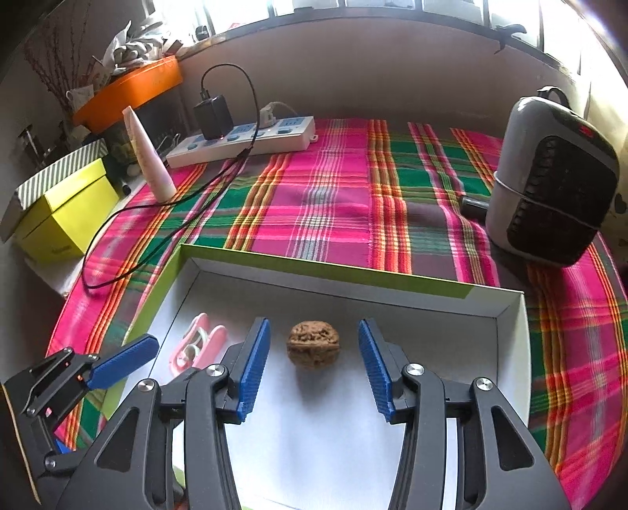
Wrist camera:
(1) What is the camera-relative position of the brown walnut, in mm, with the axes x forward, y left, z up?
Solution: (121, -1, -42)
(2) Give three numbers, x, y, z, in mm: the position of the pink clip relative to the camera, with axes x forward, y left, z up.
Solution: (138, 75, -54)
